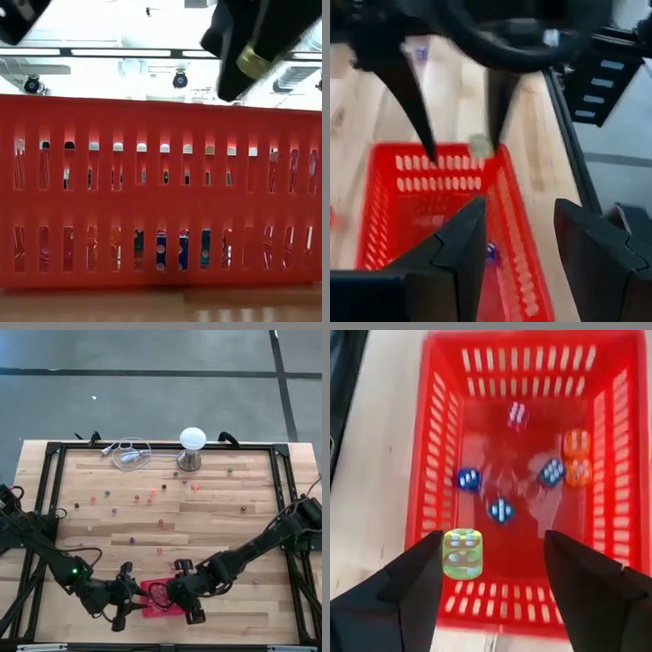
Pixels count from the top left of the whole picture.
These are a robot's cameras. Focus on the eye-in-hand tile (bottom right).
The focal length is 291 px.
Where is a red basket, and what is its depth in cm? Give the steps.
Position in the image: (626, 464)
Opposite edges: (410, 485), (649, 485)
Span in pixels = 649 - 410 = 239 px
True span ≈ 11.4 cm
Distance = focal length * true span / span in pixels = 291 * 11.4 / 239 = 13.9 cm
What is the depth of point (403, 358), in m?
0.223
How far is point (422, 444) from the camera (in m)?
0.151
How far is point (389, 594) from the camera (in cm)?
6.1
